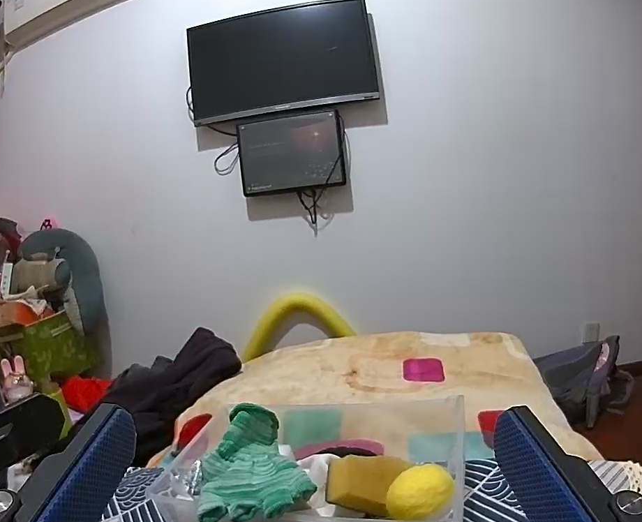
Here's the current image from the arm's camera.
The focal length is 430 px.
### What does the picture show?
A robot gripper's view of a room, with a clear bin of soft items in front, a rounded surface draped in a patterned cover behind it, and a TV on a white wall.

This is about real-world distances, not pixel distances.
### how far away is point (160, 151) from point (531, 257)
1.57 meters.

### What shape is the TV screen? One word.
Rectangular

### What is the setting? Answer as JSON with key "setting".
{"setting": "indoor room"}

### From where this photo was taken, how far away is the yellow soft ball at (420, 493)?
0.24 meters.

